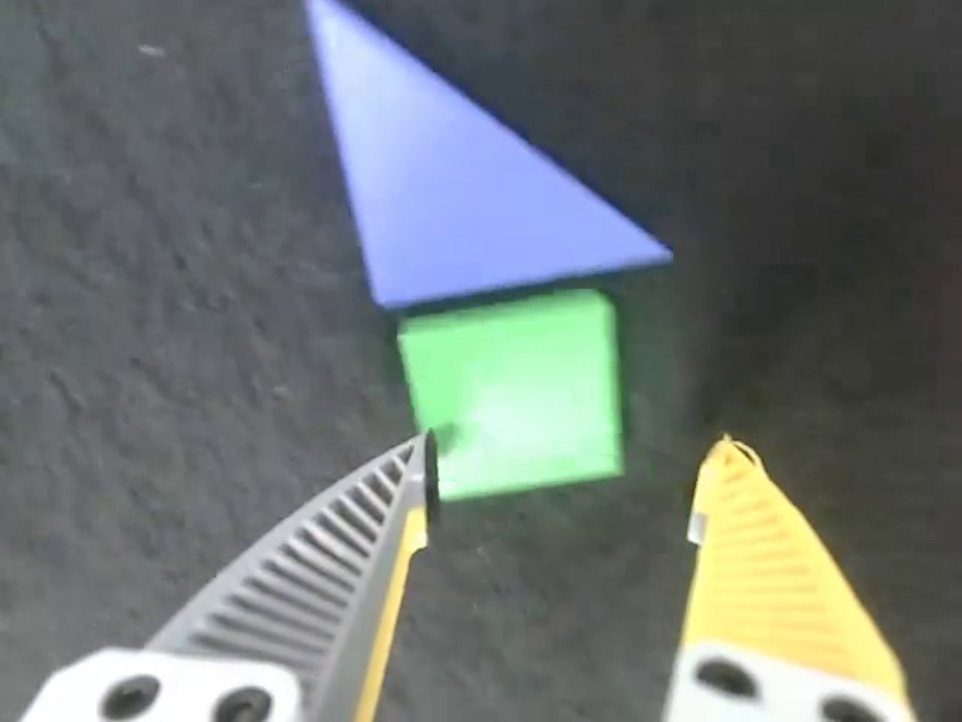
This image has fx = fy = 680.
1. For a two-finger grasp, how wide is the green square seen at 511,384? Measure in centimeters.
Roughly 3.9cm.
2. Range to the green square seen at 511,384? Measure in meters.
It's roughly 0.125m from the lens.
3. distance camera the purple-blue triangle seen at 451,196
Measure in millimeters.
The depth is 112mm.
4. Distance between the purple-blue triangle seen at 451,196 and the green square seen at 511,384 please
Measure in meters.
approx 0.036m
